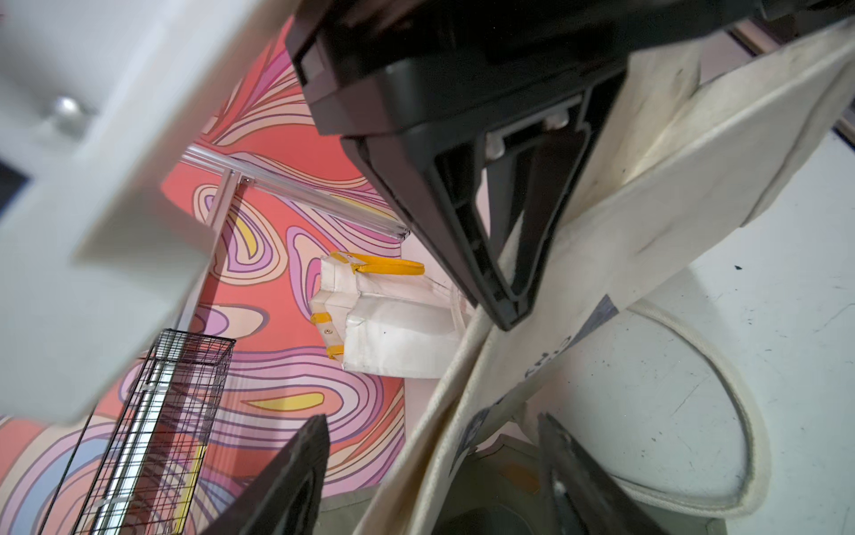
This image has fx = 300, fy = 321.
Along the approach axis only, how far from the fingertips to the canvas bag seen at (728,132)?
~5.8cm

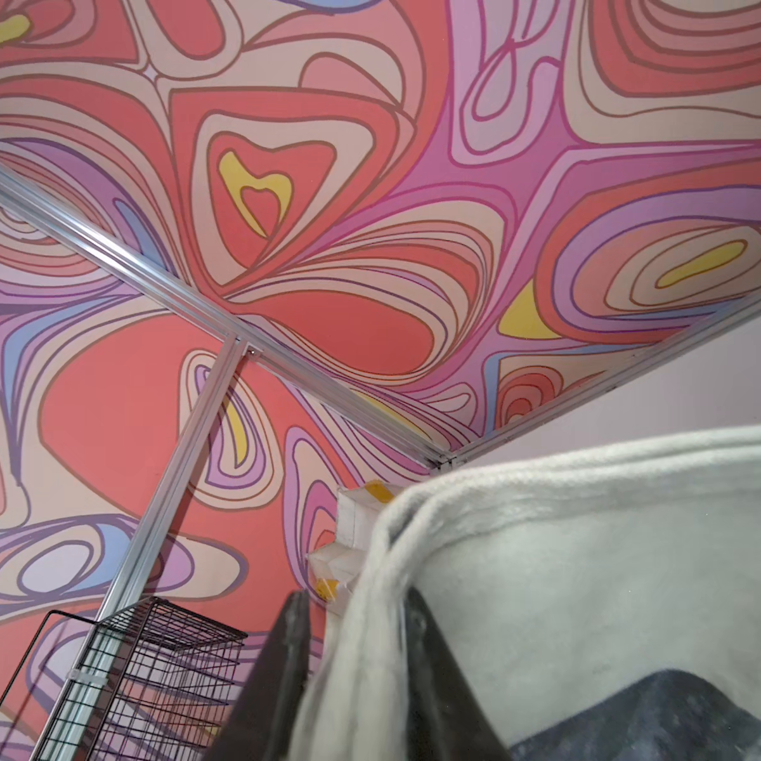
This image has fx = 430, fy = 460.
Along the approach axis only, how far from the fingertips to the cloth seen at (688,579)?
~1.9cm

